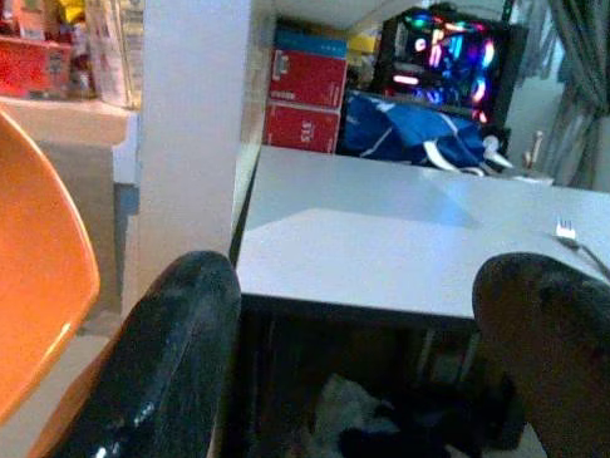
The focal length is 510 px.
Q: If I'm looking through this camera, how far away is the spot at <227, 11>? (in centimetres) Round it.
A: 44 centimetres
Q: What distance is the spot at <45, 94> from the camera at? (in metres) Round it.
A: 0.77 metres
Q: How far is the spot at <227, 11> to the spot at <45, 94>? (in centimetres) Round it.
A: 46 centimetres
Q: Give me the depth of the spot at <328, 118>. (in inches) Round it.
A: 43 inches
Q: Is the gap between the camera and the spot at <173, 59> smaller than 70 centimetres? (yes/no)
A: yes
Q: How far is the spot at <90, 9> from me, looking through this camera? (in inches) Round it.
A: 32 inches
